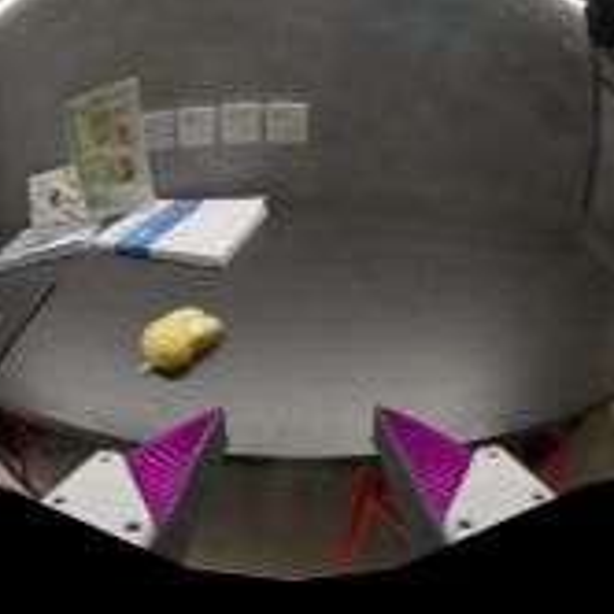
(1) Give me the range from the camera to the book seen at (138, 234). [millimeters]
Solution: 529 mm
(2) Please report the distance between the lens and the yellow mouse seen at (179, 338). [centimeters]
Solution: 31.6 cm
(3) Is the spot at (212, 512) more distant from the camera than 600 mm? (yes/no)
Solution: yes
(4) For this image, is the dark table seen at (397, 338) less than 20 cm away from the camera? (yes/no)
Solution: no
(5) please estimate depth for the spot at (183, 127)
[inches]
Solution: 24.0 in
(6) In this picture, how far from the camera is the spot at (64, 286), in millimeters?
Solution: 429 mm
